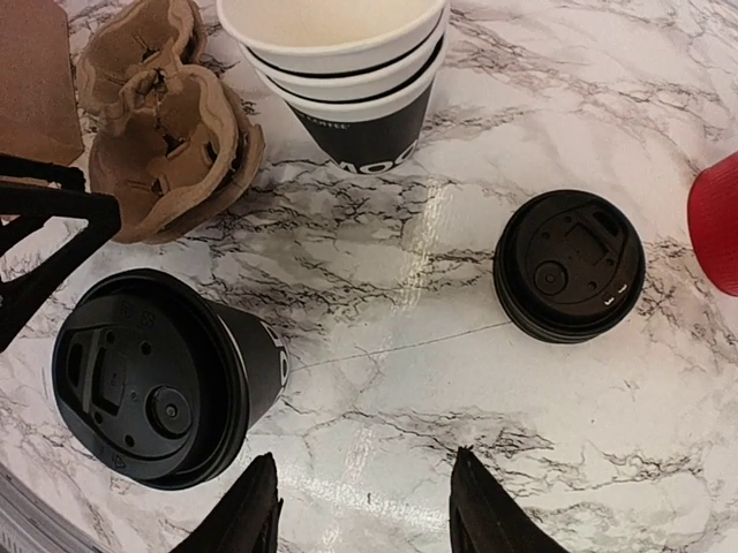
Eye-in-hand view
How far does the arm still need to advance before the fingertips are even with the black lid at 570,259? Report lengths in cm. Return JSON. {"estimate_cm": 11.5}
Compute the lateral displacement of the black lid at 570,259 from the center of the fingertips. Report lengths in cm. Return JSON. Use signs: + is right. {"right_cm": 11.3}
